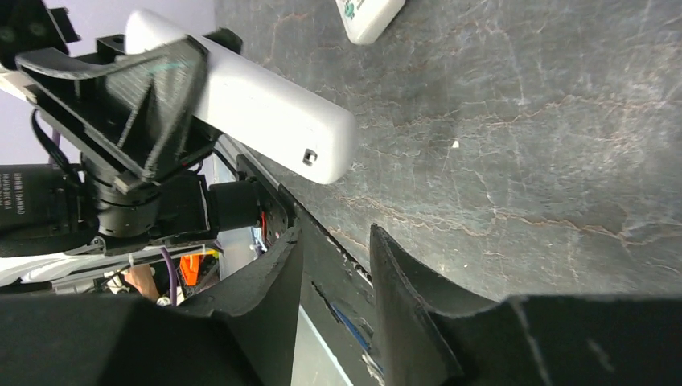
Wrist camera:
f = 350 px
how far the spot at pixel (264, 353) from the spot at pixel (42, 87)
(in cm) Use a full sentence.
The 3D distance between the spot at pixel (264, 353) and the spot at pixel (42, 87) comes to 21.7 centimetres.
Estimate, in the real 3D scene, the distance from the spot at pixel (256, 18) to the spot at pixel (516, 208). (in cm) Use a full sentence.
From the spot at pixel (256, 18) to the spot at pixel (516, 208) it is 37.5 centimetres.
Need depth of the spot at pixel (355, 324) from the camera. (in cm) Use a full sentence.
The spot at pixel (355, 324) appears at a camera distance of 30.4 centimetres.
